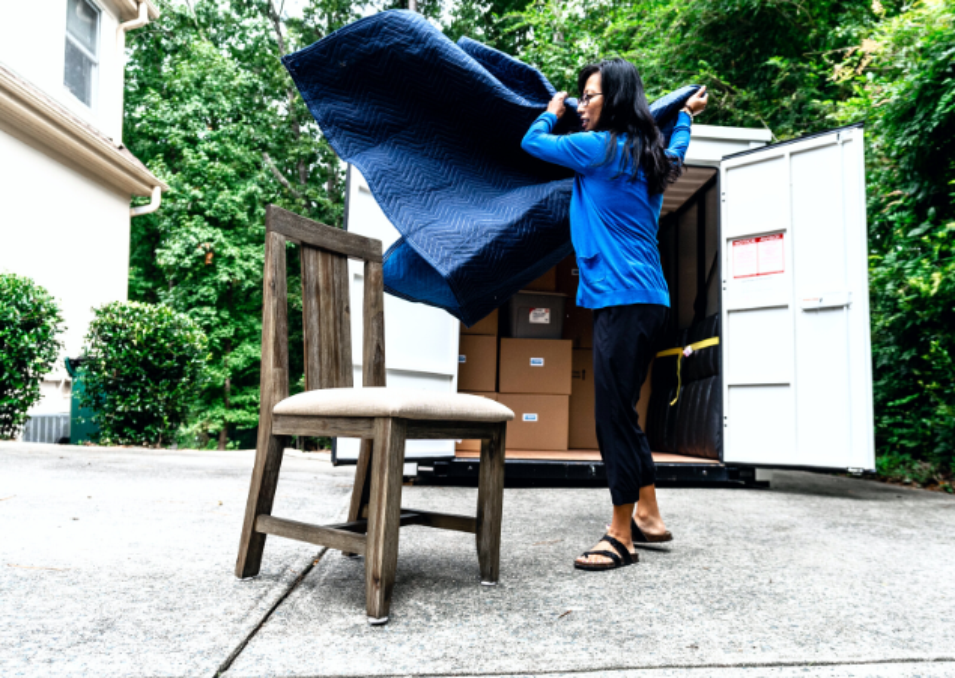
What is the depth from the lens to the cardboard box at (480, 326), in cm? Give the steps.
Edge pixels: (460, 323), (498, 323)
Physical size parallel to the image plane ~ 30.4 cm
Size in the image = 498 - 460 = 38 px
Focal length ~ 710 px
Depth = focal length * physical size / size in the image = 710 * 30.4 / 38 = 568.0 cm
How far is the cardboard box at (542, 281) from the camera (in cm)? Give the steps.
Edge pixels: (525, 289), (556, 268)
Physical size parallel to the image plane ~ 34.0 cm
Size in the image = sqrt((556 - 525)**2 + (289 - 268)**2) = 37 px
Depth = focal length * physical size / size in the image = 710 * 34.0 / 37 = 652.4 cm
